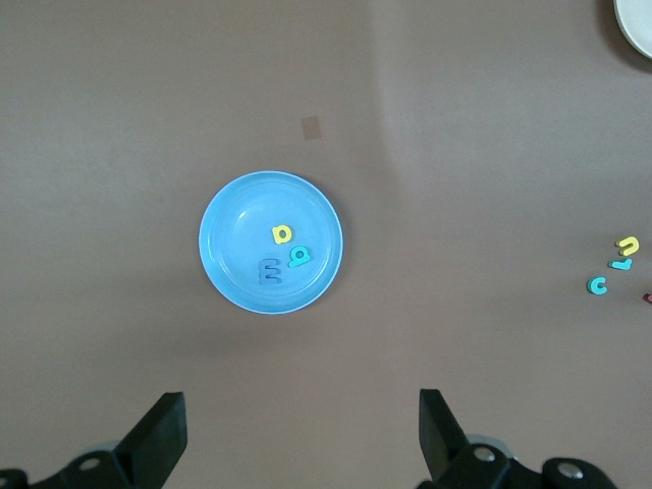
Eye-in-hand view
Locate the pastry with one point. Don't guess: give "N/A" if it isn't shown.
N/A
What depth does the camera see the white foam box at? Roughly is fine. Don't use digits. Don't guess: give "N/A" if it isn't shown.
N/A
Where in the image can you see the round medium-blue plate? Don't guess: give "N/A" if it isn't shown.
[228, 203]
